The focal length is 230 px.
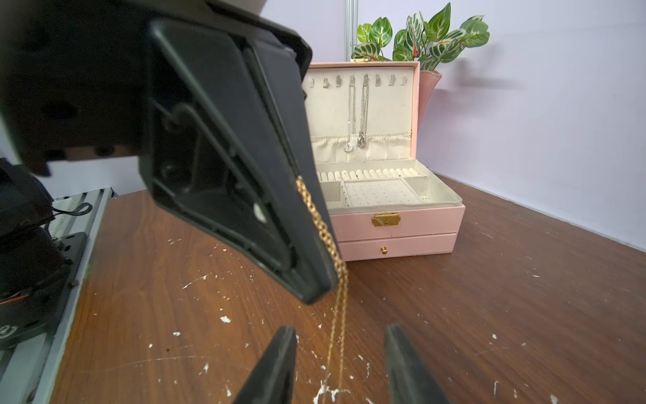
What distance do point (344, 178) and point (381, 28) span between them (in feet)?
1.15

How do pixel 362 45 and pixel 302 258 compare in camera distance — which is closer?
pixel 302 258

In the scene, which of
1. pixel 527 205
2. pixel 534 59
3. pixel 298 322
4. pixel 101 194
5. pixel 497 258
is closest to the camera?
pixel 298 322

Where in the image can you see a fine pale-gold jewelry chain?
(339, 304)

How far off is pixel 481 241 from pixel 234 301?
0.40 m

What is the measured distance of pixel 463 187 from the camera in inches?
22.07

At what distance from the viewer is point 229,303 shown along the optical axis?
11.31 inches

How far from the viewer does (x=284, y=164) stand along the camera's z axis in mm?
73

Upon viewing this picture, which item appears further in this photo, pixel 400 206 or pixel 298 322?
pixel 400 206

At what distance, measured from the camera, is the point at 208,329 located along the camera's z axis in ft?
0.85

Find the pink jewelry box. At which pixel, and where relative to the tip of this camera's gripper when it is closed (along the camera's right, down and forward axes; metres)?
(412, 224), offset (0.117, -0.022, 0.223)

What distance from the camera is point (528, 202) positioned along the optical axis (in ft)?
1.54

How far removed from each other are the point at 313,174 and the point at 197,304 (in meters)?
0.29

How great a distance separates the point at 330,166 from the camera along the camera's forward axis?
45.6cm

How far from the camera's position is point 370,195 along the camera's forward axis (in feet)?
1.23

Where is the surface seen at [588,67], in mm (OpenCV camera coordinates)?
(411, -200, 356)

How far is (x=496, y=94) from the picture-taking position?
1.526 ft

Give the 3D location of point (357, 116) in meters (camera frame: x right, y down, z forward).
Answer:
(0.057, -0.157, 0.446)

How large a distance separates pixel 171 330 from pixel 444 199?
0.40m
